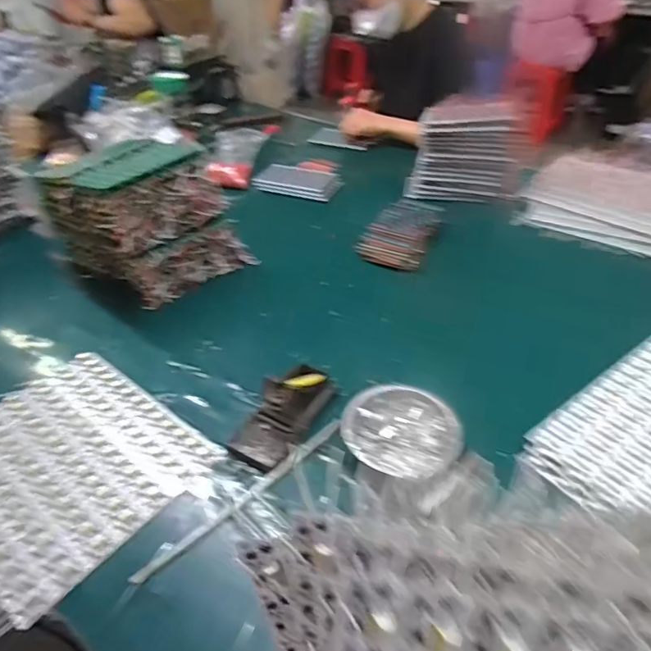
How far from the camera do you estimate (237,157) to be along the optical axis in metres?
1.17

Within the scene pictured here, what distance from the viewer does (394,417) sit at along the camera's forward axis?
625 mm

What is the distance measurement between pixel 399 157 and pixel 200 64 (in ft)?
2.18

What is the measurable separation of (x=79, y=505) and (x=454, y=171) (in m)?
0.91

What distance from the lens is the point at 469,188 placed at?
3.482 ft

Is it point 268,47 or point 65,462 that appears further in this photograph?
point 268,47

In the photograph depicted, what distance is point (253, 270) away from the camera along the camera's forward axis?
2.912 feet

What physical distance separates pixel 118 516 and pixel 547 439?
478 millimetres

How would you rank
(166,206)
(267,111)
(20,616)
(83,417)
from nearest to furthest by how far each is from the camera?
(20,616) < (83,417) < (166,206) < (267,111)

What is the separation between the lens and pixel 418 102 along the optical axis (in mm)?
1378

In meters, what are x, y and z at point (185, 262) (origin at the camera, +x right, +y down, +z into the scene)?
(-0.230, -0.103, 0.816)

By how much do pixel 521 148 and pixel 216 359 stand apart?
28.90 inches

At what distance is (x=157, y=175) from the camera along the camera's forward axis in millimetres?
728

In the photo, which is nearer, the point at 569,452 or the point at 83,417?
the point at 569,452

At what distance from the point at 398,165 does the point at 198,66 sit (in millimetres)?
667

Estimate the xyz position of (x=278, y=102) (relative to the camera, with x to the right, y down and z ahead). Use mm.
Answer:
(-213, -1001, 2225)

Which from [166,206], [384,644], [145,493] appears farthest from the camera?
[166,206]

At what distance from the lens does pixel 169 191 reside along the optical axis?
2.478 ft

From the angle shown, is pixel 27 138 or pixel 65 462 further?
pixel 27 138

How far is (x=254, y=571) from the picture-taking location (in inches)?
9.89

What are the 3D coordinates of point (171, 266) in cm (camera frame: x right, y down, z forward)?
(-24.7, -9.6, 79.8)

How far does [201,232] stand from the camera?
0.82 m

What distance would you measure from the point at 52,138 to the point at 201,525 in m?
1.09
